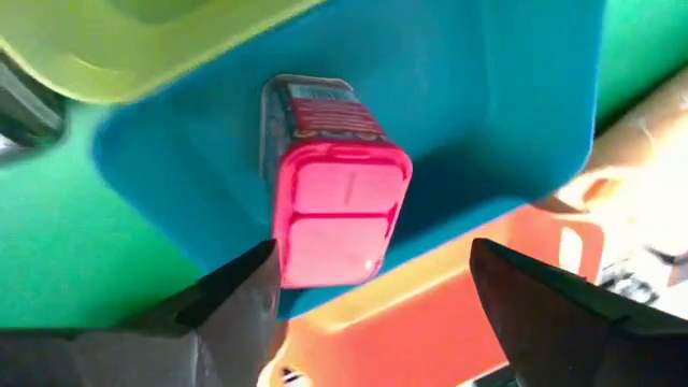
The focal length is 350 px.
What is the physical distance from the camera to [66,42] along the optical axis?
10.3 cm

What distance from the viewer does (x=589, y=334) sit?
63 mm

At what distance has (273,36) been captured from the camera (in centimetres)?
16.6

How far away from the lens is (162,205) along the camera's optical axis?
0.452 ft

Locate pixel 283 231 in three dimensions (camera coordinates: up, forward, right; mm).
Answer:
(-13, 130, -24)

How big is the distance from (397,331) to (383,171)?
0.701 feet

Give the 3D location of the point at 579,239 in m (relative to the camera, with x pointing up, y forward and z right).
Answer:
(-0.026, 0.206, 0.138)

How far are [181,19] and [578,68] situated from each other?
173 millimetres

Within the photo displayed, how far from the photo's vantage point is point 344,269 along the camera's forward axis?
149 mm

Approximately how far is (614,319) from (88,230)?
239mm

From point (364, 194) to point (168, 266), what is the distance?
0.539 feet

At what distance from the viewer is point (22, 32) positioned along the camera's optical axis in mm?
92

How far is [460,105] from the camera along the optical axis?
21.8cm

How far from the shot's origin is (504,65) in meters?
0.180

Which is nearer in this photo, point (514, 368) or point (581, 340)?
point (581, 340)

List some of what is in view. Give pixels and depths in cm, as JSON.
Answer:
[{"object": "blue bin", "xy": [485, 108], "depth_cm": 20.9}, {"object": "red-lidded tin", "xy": [334, 210], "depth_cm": 13.0}]

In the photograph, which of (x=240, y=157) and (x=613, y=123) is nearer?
(x=240, y=157)

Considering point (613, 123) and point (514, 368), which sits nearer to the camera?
point (514, 368)
